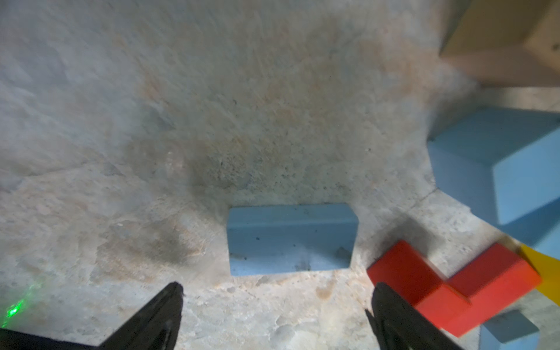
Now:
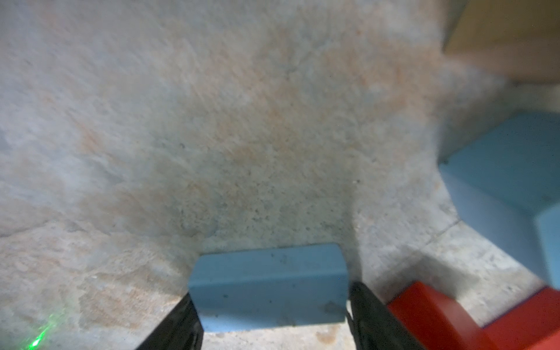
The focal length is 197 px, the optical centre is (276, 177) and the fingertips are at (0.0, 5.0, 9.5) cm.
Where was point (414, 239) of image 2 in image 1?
[403, 202]
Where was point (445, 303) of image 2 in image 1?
[423, 257]
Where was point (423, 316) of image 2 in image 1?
[407, 267]
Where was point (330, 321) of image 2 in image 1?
[338, 267]
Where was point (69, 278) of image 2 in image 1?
[93, 225]
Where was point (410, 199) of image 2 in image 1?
[405, 168]
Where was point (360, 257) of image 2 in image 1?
[362, 216]
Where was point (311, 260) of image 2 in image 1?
[327, 211]
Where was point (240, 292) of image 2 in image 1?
[270, 233]
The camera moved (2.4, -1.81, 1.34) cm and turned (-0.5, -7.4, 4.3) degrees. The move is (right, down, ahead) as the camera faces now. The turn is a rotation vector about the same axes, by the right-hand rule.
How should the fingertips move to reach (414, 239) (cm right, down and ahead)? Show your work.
Same point in image 1: (403, 202)
Lens distortion: small
With the camera's turn undone = (403, 202) rotated by (0.5, 7.4, -4.3) degrees = (444, 191)
Disparity in y = 191 − 239 = -48 px
Pixels from centre = 191 − 177 = 14 px
Depth = (focal length × move down − pixels from centre × move ahead) / disparity = (197 × (-1.81) − 14 × 1.34) / (-48) = (-356.57 − 18.76) / (-48) = -375.33 / (-48) = 7.8 cm
Right of the camera ≈ 5.5 cm
Down from the camera ≈ 2.3 cm
From the fingertips = (right, down, depth) − fingertips = (5.5, 2.3, 7.8) − (0.0, 5.0, 9.5) = (5.5, -2.7, -1.7) cm
Between the fingers? no
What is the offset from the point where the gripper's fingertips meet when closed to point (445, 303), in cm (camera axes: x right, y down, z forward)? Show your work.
Same point in image 1: (423, 257)
Lens distortion: small
With the camera's turn undone = (423, 257) rotated by (0.5, 7.4, -4.3) degrees = (473, 251)
Disparity in y = 251 − 303 = -52 px
Pixels from centre = 251 − 177 = 74 px
Depth = (focal length × move down − pixels from centre × move ahead) / disparity = (197 × (-1.81) − 74 × 1.34) / (-52) = (-356.57 − 99.16) / (-52) = -455.73 / (-52) = 8.8 cm
Right of the camera ≈ 7.6 cm
Down from the camera ≈ 5.3 cm
From the fingertips = (right, down, depth) − fingertips = (7.6, 5.3, 8.8) − (0.0, 5.0, 9.5) = (7.6, 0.3, -0.7) cm
Between the fingers? no
